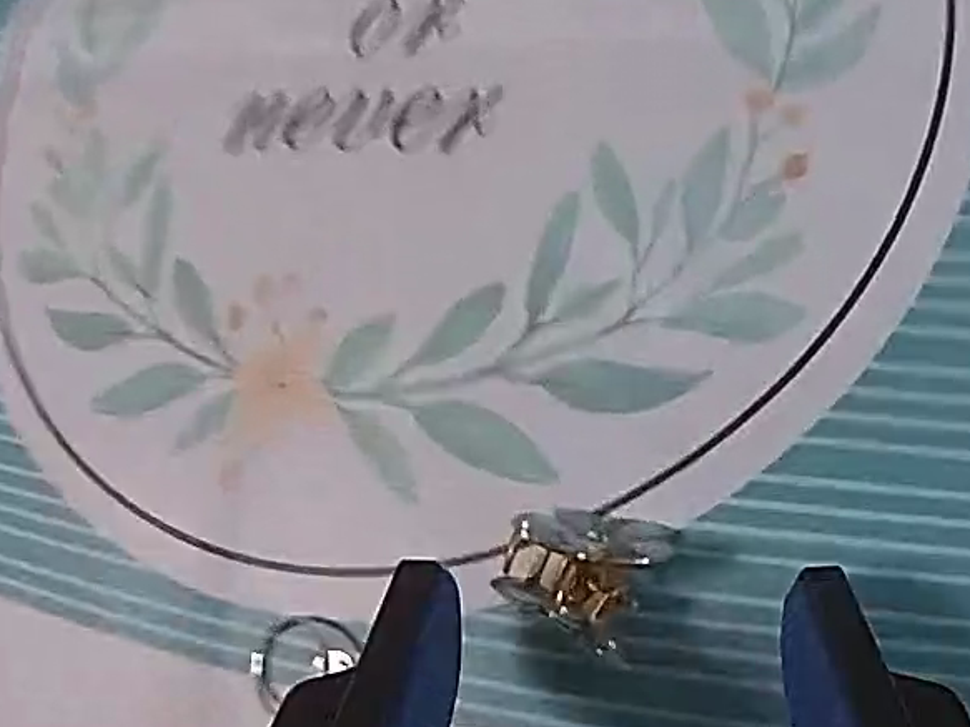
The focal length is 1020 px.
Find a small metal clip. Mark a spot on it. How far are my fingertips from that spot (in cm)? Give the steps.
Where the fingertips would meet: pixel (621, 628), depth ≈ 12.9 cm
Small metal clip: pixel (564, 561), depth ≈ 13.5 cm
Forward = object depth - fingertip depth = 13.5 - 12.9 = 0.6 cm
Right of the fingertips ≈ -0.8 cm
Down from the fingertips ≈ -0.8 cm
Distance = √(forward² + right² + down²) = √(0.6² + (-0.8)² + (-0.8)²) = 1.3 cm
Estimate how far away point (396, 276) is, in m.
0.157
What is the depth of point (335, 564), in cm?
14.7
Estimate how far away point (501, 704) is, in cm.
13.6
